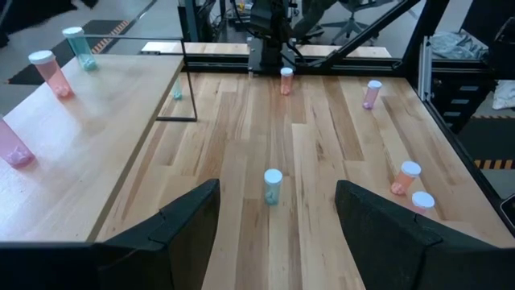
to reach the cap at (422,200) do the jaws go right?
Yes.
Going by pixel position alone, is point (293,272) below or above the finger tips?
Below.
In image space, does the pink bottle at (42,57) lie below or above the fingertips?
Above.
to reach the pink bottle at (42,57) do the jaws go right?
No.
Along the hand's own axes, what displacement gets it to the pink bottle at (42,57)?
Left by 29.0 centimetres / up by 5.1 centimetres / forward by 25.3 centimetres.
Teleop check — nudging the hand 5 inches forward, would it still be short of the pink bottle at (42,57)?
Yes.
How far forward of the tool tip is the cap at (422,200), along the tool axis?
20.9 centimetres.
